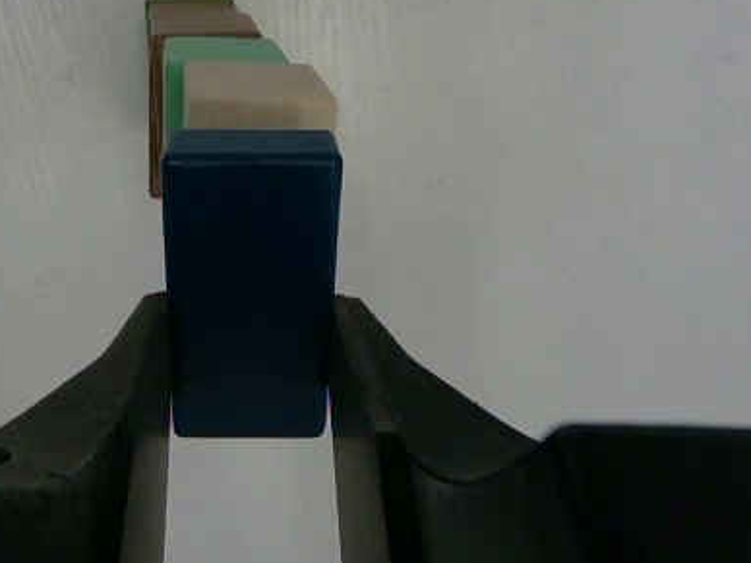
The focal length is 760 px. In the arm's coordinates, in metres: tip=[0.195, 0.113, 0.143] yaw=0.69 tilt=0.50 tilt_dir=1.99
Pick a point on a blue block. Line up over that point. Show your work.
Blue block: pixel (248, 200)
Where the gripper would land: (260, 293)
Gap right in the picture ≈ -0.004 m
Gap up in the picture ≈ 0.025 m
Picture right, in the arm's axes = (cos(yaw), sin(yaw)) = (cos(0.69), sin(0.69)) = (0.771, 0.637)
Picture up, in the arm's axes = (-sin(yaw), cos(yaw)) = (-0.637, 0.771)
Move = gap right * picture right + gap up * picture up = -0.004 * (0.771, 0.637) + 0.025 * (-0.637, 0.771) = (-0.019, 0.017) m
Target = tip + move = (0.195, 0.113) + (-0.019, 0.017) = (0.176, 0.130) m
Distance to move = sqrt((-0.019)^2 + 0.017^2) = 0.025 m
Lined up already (within 0.02 m)? 0.025 >= 0.02, so no
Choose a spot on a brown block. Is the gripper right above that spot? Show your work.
Brown block: pixel (233, 93)
Where the gripper would land: (260, 293)
Gap right in the picture ≈ -0.003 m
Gap up in the picture ≈ 0.035 m
Picture right, in the arm's axes = (cos(yaw), sin(yaw)) = (cos(0.69), sin(0.69)) = (0.771, 0.637)
Picture up, in the arm's axes = (-sin(yaw), cos(yaw)) = (-0.637, 0.771)
Move = gap right * picture right + gap up * picture up = -0.003 * (0.771, 0.637) + 0.035 * (-0.637, 0.771) = (-0.025, 0.025) m
Target = tip + move = (0.195, 0.113) + (-0.025, 0.025) = (0.170, 0.138) m
Distance to move = sqrt((-0.025)^2 + 0.025^2) = 0.035 m
Lined up (within 0.02 m)? 0.035 >= 0.02, so no
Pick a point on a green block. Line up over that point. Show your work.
Green block: pixel (180, 49)
Where the gripper would land: (260, 293)
Gap right in the picture ≈ -0.011 m
Gap up in the picture ≈ 0.037 m
Picture right, in the arm's axes = (cos(yaw), sin(yaw)) = (cos(0.69), sin(0.69)) = (0.771, 0.637)
Picture up, in the arm's axes = (-sin(yaw), cos(yaw)) = (-0.637, 0.771)
Move = gap right * picture right + gap up * picture up = -0.011 * (0.771, 0.637) + 0.037 * (-0.637, 0.771) = (-0.032, 0.022) m
Target = tip + move = (0.195, 0.113) + (-0.032, 0.022) = (0.163, 0.135) m
Distance to move = sqrt((-0.032)^2 + 0.022^2) = 0.039 m
Lined up already (within 0.02 m)? 0.039 >= 0.02, so no
